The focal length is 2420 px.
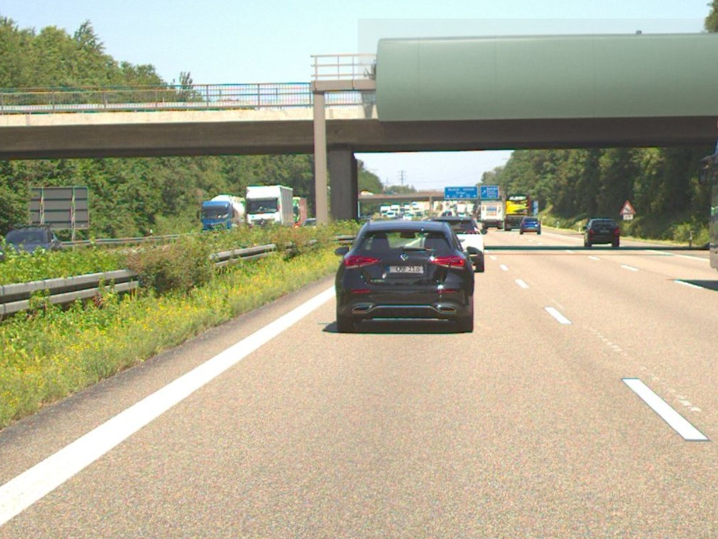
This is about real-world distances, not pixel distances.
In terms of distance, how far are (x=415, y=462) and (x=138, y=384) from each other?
22.7 feet

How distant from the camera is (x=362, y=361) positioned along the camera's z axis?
2539cm

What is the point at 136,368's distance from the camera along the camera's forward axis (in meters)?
22.8

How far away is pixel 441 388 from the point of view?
2099 centimetres

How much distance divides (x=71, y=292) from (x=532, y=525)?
1493cm

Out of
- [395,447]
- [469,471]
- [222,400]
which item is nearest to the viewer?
[469,471]

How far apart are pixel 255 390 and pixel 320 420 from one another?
2.72 metres

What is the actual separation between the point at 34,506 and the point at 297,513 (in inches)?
56.7

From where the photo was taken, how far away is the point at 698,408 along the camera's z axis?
19.2m

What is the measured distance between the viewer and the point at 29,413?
17207 millimetres

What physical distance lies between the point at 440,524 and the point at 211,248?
101 ft

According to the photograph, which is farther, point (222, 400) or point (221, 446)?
point (222, 400)

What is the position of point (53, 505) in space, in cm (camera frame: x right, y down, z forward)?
(-159, 122, 1272)

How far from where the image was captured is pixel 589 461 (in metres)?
15.0

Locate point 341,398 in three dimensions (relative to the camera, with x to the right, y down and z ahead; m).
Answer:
(-0.14, 1.05, 19.88)

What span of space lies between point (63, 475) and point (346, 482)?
1.69 meters

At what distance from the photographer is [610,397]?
65.8 ft

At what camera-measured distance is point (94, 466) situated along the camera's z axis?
14.7m

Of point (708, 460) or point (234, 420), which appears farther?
point (234, 420)

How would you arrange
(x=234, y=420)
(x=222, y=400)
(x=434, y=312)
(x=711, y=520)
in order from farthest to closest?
(x=434, y=312)
(x=222, y=400)
(x=234, y=420)
(x=711, y=520)

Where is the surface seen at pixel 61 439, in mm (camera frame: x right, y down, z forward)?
(-1996, 1137, 16428)

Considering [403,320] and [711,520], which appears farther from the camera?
[403,320]

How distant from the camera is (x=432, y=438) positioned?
54.3 ft
